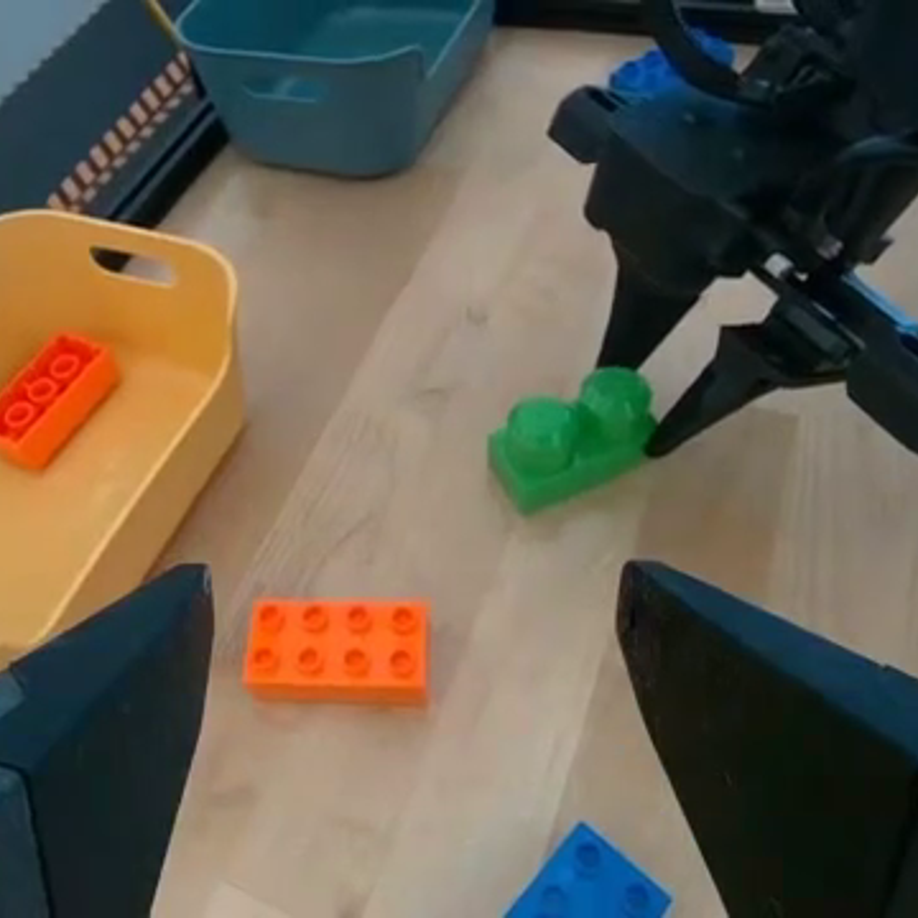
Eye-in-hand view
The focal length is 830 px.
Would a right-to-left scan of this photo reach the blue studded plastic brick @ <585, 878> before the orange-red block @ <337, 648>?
yes

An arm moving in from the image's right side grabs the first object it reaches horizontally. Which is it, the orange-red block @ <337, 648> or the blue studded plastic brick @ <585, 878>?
the blue studded plastic brick

